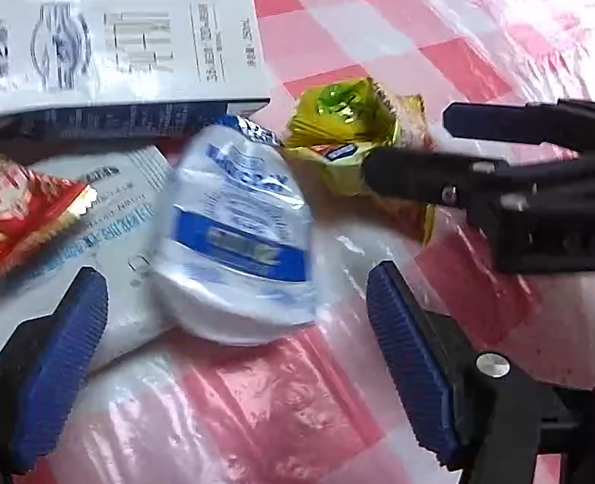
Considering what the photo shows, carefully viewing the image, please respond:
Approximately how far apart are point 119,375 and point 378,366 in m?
0.10

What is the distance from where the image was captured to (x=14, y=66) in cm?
14.6

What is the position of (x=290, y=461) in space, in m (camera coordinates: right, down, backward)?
(0.000, 0.079, -0.154)

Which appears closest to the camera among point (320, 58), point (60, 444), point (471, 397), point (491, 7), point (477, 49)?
point (471, 397)

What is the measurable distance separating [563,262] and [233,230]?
97mm

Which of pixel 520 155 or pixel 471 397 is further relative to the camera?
pixel 520 155

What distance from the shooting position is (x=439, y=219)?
221 mm

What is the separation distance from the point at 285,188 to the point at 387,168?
37 millimetres

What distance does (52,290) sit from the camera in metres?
0.15

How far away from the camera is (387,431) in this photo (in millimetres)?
167

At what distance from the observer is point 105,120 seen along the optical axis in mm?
167

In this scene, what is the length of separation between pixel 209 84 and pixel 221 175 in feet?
0.18

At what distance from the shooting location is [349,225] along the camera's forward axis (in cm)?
20.7

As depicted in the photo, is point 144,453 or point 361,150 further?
point 361,150

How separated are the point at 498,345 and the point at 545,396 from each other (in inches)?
5.14

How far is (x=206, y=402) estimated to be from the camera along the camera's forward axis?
0.16 m

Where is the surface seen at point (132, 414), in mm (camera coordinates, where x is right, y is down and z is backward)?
(-54, 62, -147)

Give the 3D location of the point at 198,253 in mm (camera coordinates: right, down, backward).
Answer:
(-28, 3, -131)

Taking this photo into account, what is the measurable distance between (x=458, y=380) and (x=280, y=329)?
0.07 metres

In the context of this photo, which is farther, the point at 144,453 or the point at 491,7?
the point at 491,7

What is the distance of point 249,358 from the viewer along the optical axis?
0.17 meters

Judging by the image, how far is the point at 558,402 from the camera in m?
0.07

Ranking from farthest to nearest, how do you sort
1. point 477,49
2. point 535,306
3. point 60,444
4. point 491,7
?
point 491,7
point 477,49
point 535,306
point 60,444
